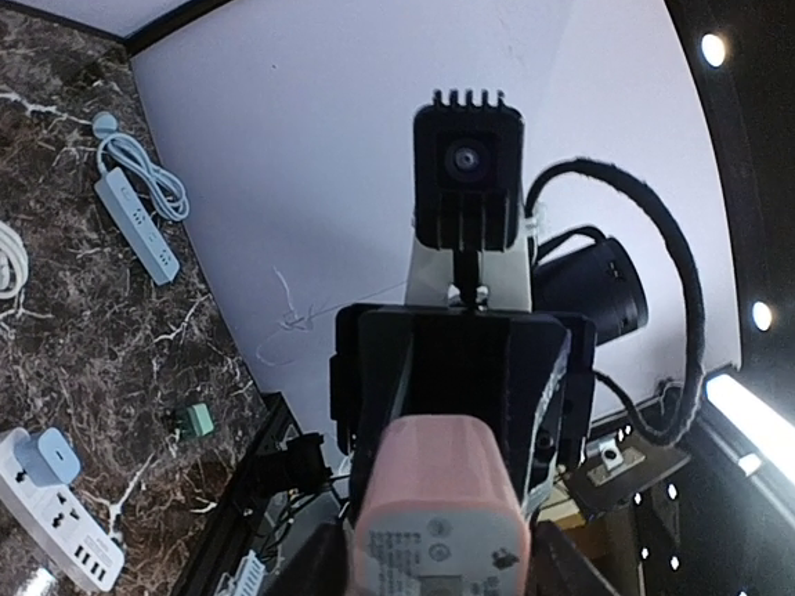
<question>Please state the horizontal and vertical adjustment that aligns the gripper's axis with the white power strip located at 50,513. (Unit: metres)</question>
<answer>0.312 left, 0.185 down</answer>
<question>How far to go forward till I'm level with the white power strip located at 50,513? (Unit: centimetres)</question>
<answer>10.9</answer>
